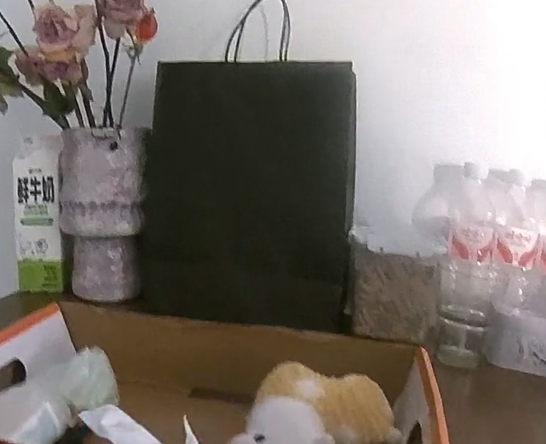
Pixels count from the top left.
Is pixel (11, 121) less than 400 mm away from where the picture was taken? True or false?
false
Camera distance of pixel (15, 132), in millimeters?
The depth is 853 mm.
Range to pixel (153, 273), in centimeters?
It's roughly 70.5 cm from the lens.
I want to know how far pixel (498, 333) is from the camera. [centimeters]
Around 60.1 cm.
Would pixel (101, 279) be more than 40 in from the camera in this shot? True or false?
false
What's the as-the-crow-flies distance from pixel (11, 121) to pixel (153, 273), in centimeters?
It's about 40.5 cm.
